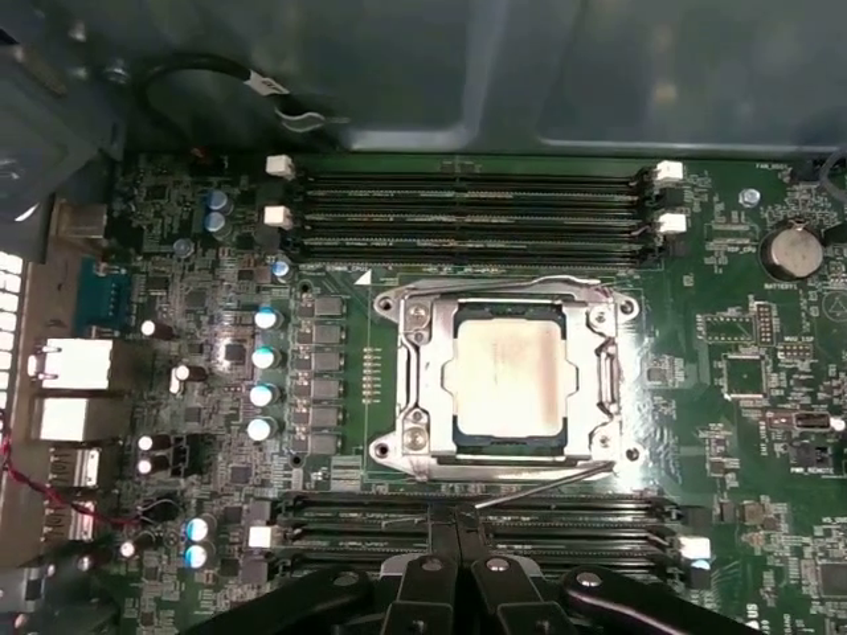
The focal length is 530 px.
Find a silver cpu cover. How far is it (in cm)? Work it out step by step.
Pixel: (507, 360)
Edge pixels: (397, 375), (618, 380)
Size in pixels = sqrt((618 - 397)**2 + (380 - 375)**2) = 221 px
Physical size ~ 8.3 cm
Depth = focal length * physical size / size in pixels = 530 * 8.3 / 221 = 19.9 cm
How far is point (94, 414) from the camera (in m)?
0.176
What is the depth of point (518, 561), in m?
0.116
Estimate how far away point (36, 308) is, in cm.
17.3
